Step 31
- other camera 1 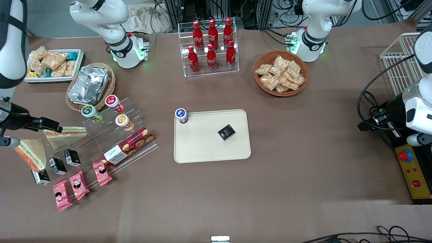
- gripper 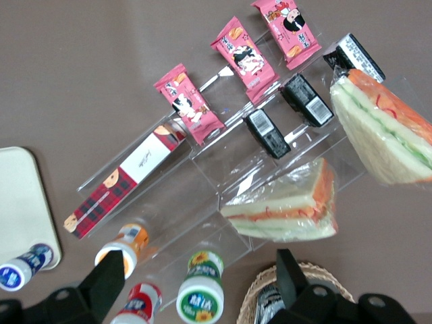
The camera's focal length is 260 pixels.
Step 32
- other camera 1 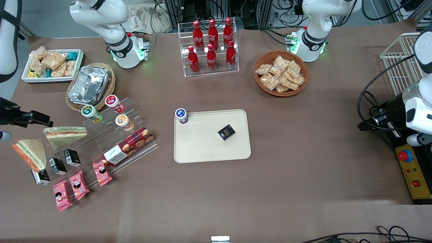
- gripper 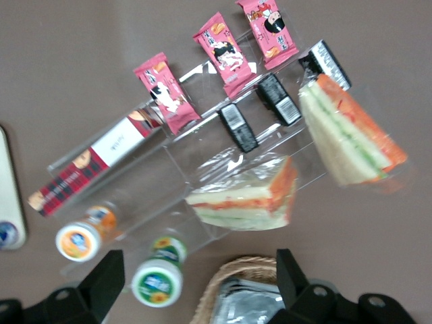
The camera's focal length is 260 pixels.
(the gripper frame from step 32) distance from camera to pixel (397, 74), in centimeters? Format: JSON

{"value_cm": 47.7}

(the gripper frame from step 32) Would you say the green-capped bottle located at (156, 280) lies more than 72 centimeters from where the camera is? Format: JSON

{"value": false}

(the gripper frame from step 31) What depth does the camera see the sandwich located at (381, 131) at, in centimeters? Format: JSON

{"value_cm": 26.5}

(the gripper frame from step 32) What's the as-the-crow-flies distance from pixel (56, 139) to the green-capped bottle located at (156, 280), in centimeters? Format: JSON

{"value_cm": 36.9}

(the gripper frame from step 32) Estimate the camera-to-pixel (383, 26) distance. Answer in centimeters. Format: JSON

{"value_cm": 46.2}

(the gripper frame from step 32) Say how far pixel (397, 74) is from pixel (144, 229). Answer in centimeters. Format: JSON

{"value_cm": 57.2}

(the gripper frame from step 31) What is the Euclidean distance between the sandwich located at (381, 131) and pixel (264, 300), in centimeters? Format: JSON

{"value_cm": 35.6}

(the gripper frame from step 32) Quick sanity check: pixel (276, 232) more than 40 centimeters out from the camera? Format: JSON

{"value": true}

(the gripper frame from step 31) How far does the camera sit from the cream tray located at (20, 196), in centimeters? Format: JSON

{"value_cm": 53.3}

